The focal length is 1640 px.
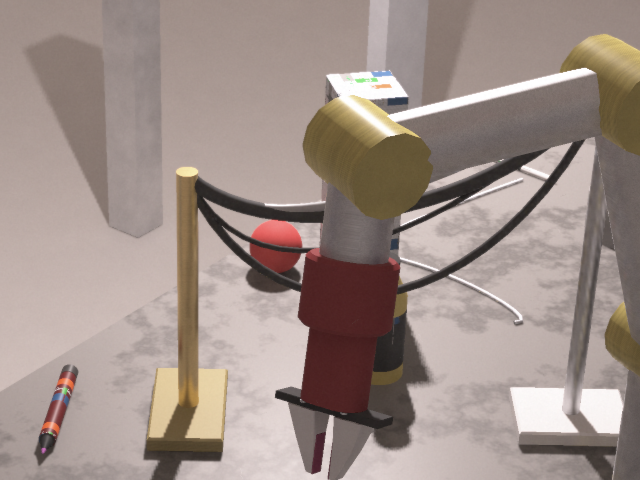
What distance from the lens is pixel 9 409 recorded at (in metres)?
1.517

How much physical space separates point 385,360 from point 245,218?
2.212 metres

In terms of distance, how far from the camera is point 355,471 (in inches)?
57.16

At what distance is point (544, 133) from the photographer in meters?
1.109

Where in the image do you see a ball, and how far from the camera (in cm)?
[279,237], 171.9 cm

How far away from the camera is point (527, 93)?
110.9 centimetres

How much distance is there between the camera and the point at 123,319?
1.660 metres

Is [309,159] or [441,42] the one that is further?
[441,42]

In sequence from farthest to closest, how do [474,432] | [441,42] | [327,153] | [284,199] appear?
1. [441,42]
2. [284,199]
3. [474,432]
4. [327,153]

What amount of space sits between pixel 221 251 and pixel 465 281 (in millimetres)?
1909

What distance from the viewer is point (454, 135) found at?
1.099 m

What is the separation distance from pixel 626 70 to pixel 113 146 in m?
2.570

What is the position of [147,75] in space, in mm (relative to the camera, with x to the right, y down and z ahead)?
(-368, -351, 3495)

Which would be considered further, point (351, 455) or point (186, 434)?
point (186, 434)

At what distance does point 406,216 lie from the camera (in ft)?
6.151

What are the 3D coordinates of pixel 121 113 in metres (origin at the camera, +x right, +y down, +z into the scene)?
(-0.428, -0.273, 3.527)

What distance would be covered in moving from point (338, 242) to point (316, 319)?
2.14 inches

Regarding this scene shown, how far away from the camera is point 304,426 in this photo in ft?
3.774
